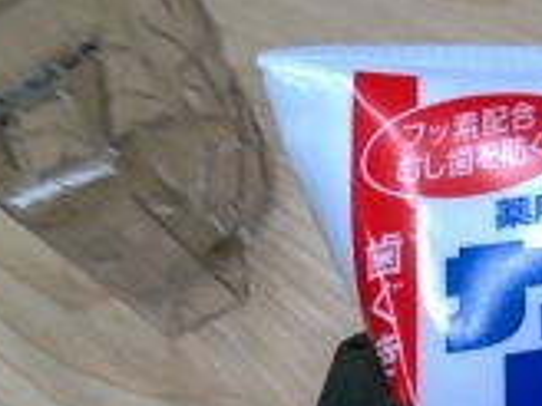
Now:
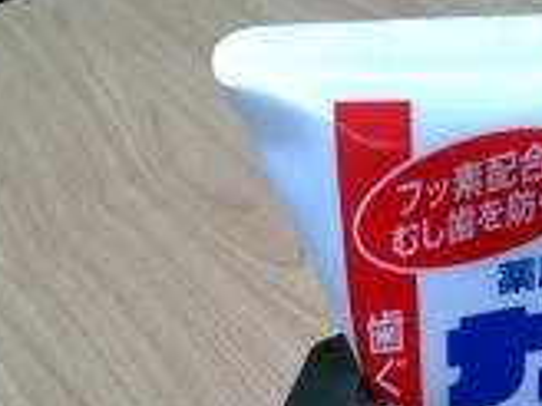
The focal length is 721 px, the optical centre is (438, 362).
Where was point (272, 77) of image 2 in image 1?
moved
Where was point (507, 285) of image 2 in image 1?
moved
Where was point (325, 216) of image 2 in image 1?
moved
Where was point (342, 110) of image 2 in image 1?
moved
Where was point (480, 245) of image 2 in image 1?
moved
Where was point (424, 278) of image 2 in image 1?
moved
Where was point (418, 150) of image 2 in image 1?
moved
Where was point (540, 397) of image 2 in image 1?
moved
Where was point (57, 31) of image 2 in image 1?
out of view
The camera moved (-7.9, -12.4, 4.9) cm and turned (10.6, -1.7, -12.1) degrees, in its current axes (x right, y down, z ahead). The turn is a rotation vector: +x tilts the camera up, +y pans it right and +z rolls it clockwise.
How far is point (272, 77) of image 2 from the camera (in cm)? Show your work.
Same point in image 1: it moved, so can't triangulate
Depth: about 6.2 cm
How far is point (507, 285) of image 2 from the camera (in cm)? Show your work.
Same point in image 1: it moved, so can't triangulate
Depth: about 7.2 cm
